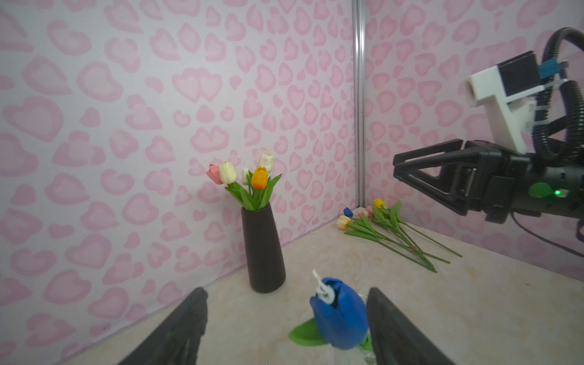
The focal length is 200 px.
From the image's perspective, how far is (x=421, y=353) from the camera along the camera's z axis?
0.06 m

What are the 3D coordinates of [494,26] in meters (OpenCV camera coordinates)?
(0.521, -0.359, 0.504)

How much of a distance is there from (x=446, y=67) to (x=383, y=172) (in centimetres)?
37.0

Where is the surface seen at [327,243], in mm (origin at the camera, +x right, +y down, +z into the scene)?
(144, 191, 686)

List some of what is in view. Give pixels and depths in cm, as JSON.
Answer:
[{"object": "blue tulip", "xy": [339, 312], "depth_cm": 11.5}, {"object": "black vase", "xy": [264, 249], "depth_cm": 48.8}]

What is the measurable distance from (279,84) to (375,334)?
65.7cm

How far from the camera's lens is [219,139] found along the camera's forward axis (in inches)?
22.20

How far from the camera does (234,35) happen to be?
54.7 centimetres

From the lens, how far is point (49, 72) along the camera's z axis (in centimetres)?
37.6

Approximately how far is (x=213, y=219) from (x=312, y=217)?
0.38 meters

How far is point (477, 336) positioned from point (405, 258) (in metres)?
0.21

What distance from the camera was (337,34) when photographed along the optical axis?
728mm

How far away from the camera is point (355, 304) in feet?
0.39

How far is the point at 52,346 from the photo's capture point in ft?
1.42

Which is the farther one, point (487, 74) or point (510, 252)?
point (510, 252)

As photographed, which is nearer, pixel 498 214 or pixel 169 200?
pixel 498 214

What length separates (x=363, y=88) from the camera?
0.80m
